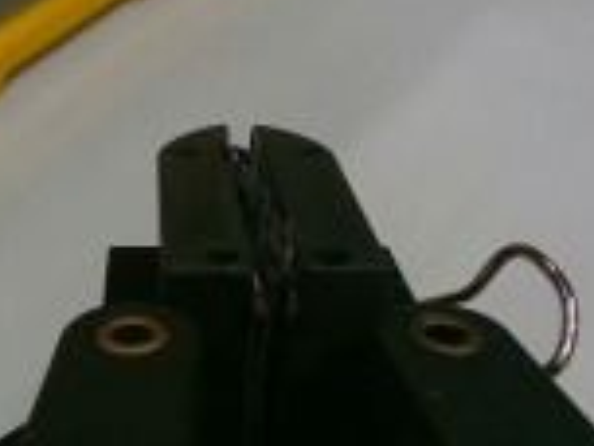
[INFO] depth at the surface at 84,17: 35.2 cm
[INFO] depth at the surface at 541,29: 39.3 cm
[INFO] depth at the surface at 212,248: 8.7 cm
